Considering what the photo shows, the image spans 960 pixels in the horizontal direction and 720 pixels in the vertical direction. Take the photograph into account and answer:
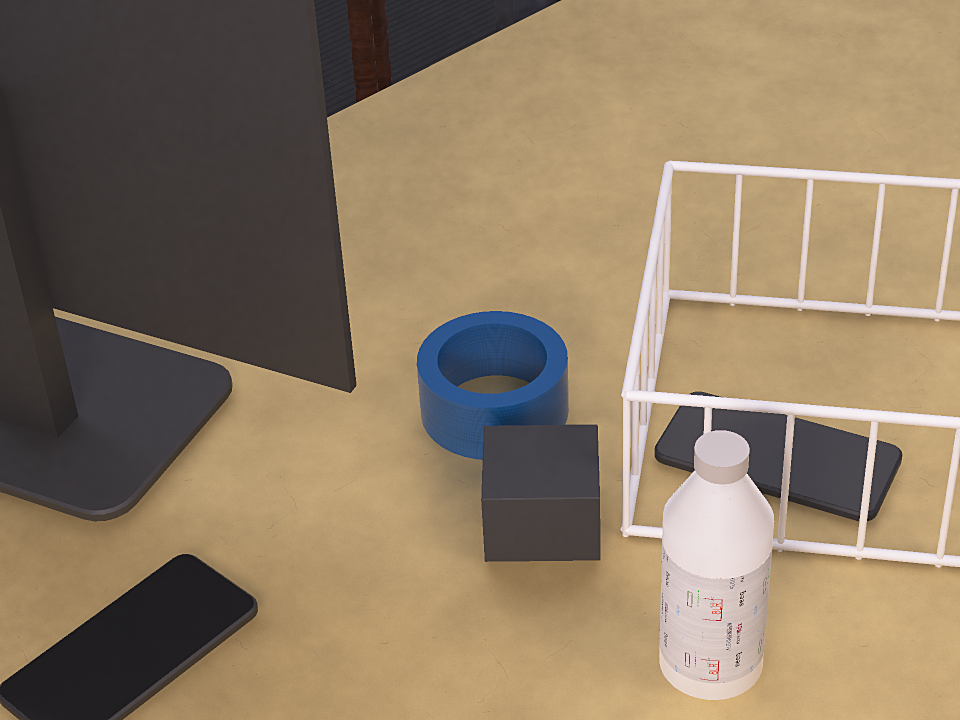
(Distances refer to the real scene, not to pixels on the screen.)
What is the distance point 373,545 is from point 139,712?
19.1 centimetres

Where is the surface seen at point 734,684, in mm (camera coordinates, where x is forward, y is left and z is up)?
(1125, -151, -192)

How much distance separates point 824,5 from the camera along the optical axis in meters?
1.76

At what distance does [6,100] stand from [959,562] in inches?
26.11

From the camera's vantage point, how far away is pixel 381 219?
1.53m

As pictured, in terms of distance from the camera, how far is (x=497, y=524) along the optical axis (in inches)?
47.40

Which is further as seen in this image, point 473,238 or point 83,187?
point 473,238

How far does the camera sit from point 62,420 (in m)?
1.32

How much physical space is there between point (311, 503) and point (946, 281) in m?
0.52

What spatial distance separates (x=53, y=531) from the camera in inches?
49.83

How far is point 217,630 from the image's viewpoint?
1.18 metres

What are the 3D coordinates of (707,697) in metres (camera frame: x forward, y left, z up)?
(1.130, -0.136, -0.201)

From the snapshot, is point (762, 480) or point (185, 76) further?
point (762, 480)

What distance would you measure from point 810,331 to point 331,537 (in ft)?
1.29

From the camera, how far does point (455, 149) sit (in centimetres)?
160.0

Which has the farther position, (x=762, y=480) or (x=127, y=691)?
(x=762, y=480)

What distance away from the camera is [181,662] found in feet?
3.81
